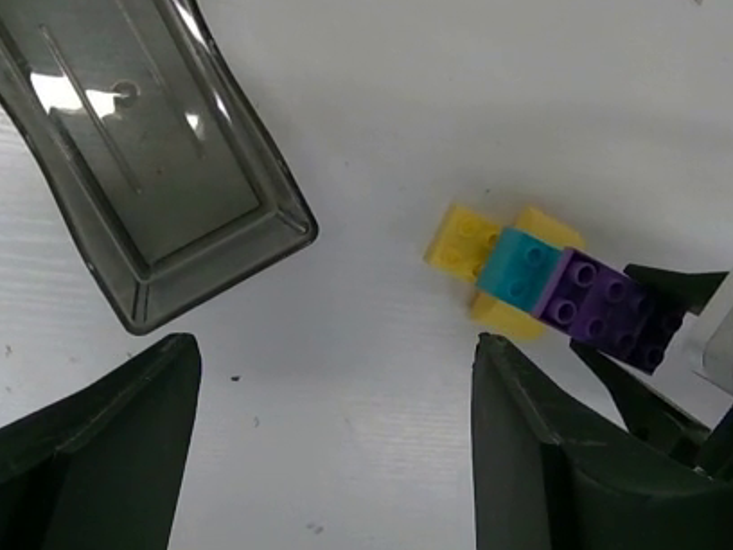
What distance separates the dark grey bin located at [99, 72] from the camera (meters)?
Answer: 0.289 m.
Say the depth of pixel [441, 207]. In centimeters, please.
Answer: 34.5 cm.
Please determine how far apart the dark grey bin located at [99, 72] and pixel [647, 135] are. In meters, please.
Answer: 0.270 m.
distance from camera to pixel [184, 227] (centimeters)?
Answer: 31.2 cm.
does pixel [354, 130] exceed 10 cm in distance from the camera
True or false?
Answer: True.
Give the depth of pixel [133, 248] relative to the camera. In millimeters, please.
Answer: 308 mm.
